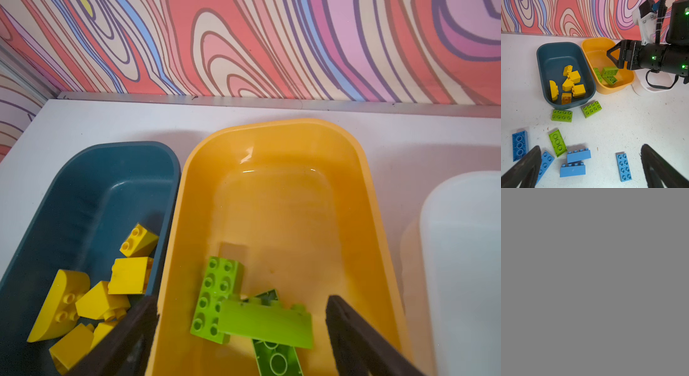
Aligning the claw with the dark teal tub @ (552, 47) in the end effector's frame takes 5.5 inches left and 2.0 inches up.
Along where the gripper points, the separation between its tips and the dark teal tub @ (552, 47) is 14.9 inches.
